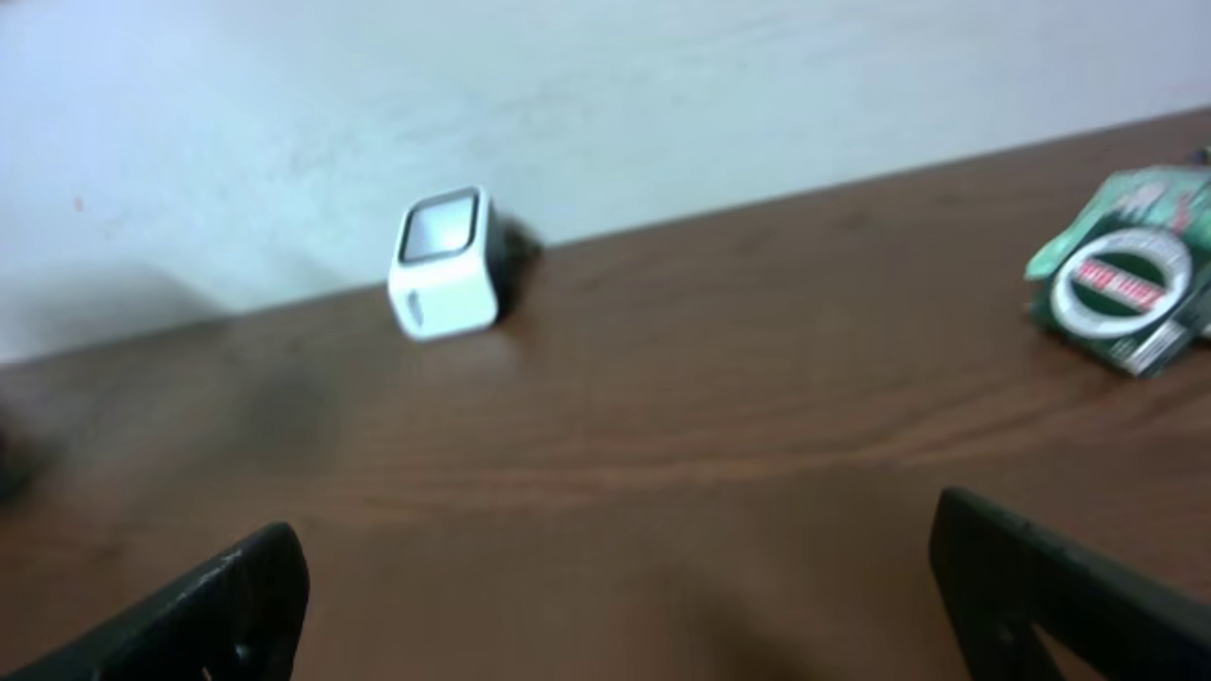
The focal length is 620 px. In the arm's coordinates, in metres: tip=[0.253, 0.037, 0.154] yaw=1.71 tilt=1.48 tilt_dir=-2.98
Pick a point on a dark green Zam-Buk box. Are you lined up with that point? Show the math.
Dark green Zam-Buk box: at (1124, 299)
Where the gripper would land, going straight down: below the image
Gap right in the image ≈ 0.231 m
Gap up in the image ≈ 0.200 m
Image right, in the arm's axes = (cos(yaw), sin(yaw)) = (cos(1.71), sin(1.71)) = (-0.139, 0.990)
Image up, in the arm's axes = (-sin(yaw), cos(yaw)) = (-0.990, -0.139)
Move = gap right × image right + gap up × image up = 0.231 × (-0.139, 0.990) + 0.200 × (-0.990, -0.139) = (-0.230, 0.201) m
New position = tip + move = (0.253, 0.037) + (-0.230, 0.201) = (0.023, 0.238) m
Length of the move = √((-0.230)² + 0.201²) = 0.305 m
Lined up (within 0.02 m)? 0.305 ≥ 0.02, so no
